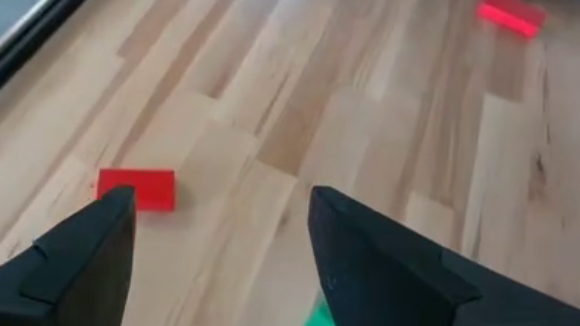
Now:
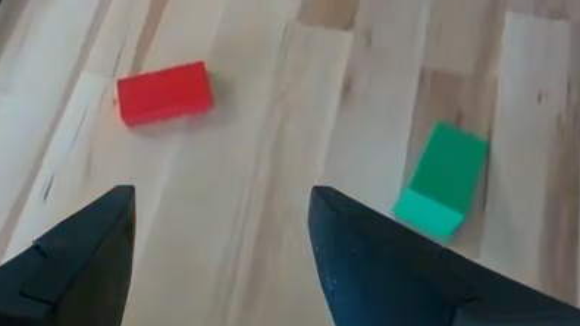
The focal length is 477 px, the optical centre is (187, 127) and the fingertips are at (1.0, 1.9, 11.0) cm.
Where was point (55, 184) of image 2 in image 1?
[22, 244]
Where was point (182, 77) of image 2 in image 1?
[154, 179]
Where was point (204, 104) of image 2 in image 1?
[167, 207]
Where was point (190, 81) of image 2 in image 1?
[159, 184]
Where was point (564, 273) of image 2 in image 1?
out of view
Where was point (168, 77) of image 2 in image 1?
[142, 176]
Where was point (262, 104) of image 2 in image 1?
[214, 220]
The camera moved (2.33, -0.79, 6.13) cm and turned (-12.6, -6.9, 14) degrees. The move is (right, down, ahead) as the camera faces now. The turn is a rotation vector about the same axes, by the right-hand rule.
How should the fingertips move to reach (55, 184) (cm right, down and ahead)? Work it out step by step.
Match in image 1: (22, 244)
Lens distortion: small
Corrected for the turn = (22, 244) rotated by (12.6, 6.9, -14) degrees = (107, 163)
Parallax in x = 107 - 55 = 52 px
Pixels from centre = 107 - 187 = -80 px
Depth = (focal length × move right - pixels from centre × move ahead) / parallax = (477 × 2.33 - (-80) × 6.13) / 52 = (1111.41 - (-490.4)) / 52 = 1601.81 / 52 = 30.8 cm
Right of the camera = (x - centre x) × depth / focal length = (55 - 187) × 30.8 / 477 = -8.5 cm
Down from the camera = (y - centre y) × depth / focal length = (184 - 127) × 30.8 / 477 = 3.7 cm
Offset = (right, down, depth) - fingertips = (-8.5, 3.7, 30.8) - (1.0, 1.9, 11.0) = (-9.5, 1.8, 19.8) cm
Between the fingers? no
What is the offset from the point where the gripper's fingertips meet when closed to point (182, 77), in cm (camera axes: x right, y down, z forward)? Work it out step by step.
Match in image 1: (154, 179)
Lens distortion: small
Corrected for the turn = (154, 179) rotated by (12.6, 6.9, -14) degrees = (212, 74)
Parallax in x = 212 - 182 = 30 px
Pixels from centre = 212 - 187 = 25 px
Depth = (focal length × move right - pixels from centre × move ahead) / parallax = (477 × 2.33 - 25 × 6.13) / 30 = (1111.41 - 153.25) / 30 = 958.16 / 30 = 31.9 cm
Right of the camera = (x - centre x) × depth / focal length = (182 - 187) × 31.9 / 477 = -0.3 cm
Down from the camera = (y - centre y) × depth / focal length = (77 - 127) × 31.9 / 477 = -3.3 cm
Offset = (right, down, depth) - fingertips = (-0.3, -3.3, 31.9) - (1.0, 1.9, 11.0) = (-1.3, -5.2, 20.9) cm
Between the fingers? no
